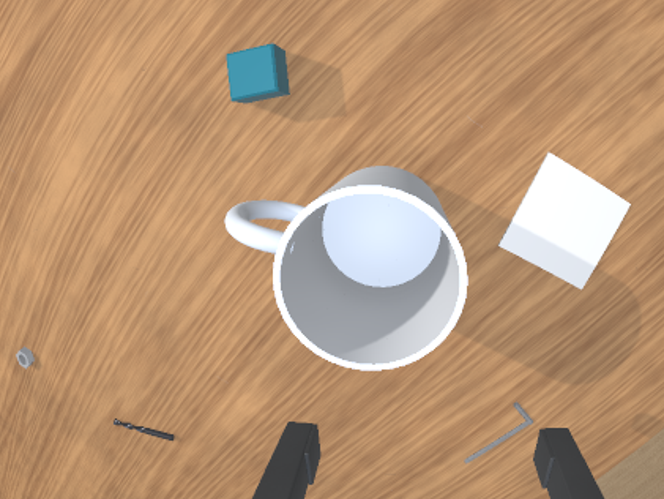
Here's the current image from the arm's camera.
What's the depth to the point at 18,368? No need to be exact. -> The camera is 0.35 meters from the point at 18,368.
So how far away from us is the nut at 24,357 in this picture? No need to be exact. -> That's 0.34 meters.
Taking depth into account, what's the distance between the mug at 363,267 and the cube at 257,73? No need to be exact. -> Best guess: 0.13 meters.
